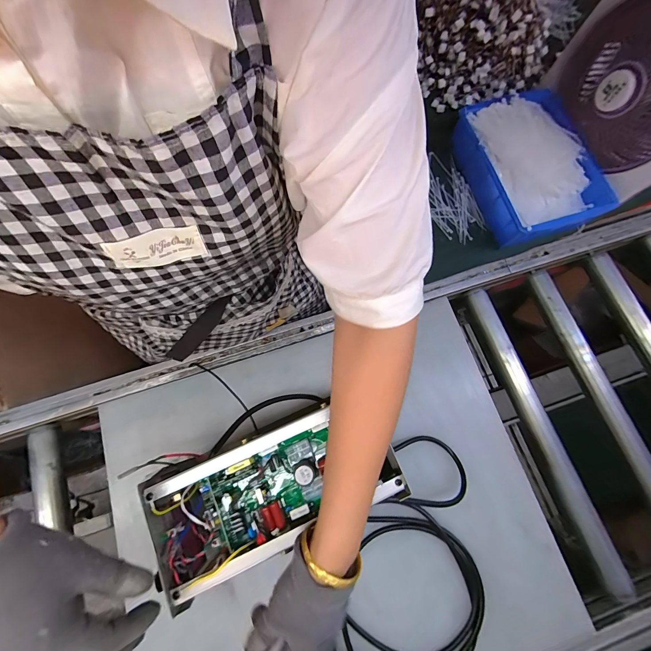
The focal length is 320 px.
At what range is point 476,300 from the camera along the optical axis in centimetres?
67.4

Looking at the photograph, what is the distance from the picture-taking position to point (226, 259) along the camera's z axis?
0.277m

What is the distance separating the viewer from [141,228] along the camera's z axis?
227 mm

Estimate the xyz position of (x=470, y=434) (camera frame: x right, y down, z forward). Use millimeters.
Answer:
(260, 195, 577)

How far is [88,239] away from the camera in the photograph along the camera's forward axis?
0.715 feet

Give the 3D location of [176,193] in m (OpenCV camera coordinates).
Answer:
(-0.090, -0.079, 0.193)

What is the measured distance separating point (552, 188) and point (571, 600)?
2.247ft

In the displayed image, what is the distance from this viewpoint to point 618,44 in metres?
0.545

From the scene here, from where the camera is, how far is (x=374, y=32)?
0.157 m

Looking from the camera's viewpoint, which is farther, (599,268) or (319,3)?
(599,268)

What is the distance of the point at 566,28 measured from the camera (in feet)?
2.585

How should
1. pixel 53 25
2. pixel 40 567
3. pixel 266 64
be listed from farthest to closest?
pixel 40 567 > pixel 266 64 > pixel 53 25

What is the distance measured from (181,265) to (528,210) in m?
0.610

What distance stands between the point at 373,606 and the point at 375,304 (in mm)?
521

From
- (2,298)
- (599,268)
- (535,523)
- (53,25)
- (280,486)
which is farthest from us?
(599,268)

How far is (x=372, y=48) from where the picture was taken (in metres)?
0.160

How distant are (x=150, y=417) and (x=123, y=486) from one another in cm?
12.1

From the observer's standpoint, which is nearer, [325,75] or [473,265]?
[325,75]

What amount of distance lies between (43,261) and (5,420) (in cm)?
55.8

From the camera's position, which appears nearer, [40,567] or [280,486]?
[40,567]

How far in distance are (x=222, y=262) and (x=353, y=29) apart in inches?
7.33

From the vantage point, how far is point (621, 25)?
527mm

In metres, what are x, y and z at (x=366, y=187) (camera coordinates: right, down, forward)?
(0.025, -0.085, 0.199)
